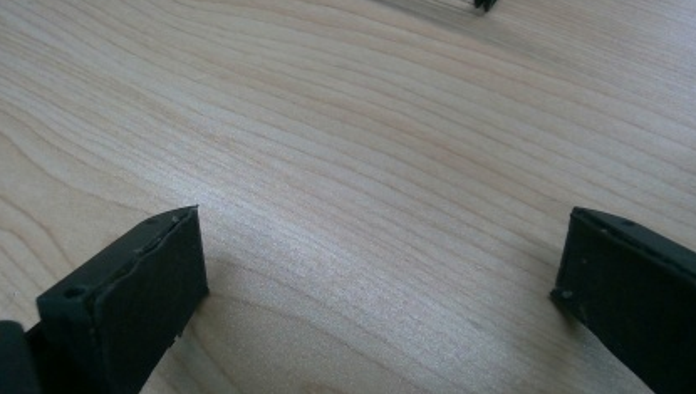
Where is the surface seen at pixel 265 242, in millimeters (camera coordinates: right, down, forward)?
(-29, 16, 130)

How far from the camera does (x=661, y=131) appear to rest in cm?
14.5

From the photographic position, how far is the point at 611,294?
7.7 centimetres

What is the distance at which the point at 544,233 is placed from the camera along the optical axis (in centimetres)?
12.8

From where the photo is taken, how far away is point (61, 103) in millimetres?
161

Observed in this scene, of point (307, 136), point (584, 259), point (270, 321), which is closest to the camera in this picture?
point (584, 259)

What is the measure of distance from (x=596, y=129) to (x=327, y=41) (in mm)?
123

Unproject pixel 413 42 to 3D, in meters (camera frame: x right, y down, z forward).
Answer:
(0.031, -0.073, 0.171)

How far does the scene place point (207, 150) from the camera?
148 mm

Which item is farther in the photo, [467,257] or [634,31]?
[634,31]

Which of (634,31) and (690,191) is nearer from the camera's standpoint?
(690,191)

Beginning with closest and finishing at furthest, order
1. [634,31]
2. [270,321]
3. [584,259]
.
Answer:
[584,259]
[270,321]
[634,31]

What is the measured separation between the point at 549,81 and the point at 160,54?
0.179 metres

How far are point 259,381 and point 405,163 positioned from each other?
9.1 centimetres

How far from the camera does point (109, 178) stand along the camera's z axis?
0.143m

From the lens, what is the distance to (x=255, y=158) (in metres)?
0.146

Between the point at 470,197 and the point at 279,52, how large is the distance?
10.9 cm

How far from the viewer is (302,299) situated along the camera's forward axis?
121mm

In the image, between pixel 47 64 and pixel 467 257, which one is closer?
pixel 467 257

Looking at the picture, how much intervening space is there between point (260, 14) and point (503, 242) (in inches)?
6.18

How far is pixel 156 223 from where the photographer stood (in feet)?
0.258

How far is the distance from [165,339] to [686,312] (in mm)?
98

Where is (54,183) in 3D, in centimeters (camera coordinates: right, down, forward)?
(-11.6, -0.5, 14.3)
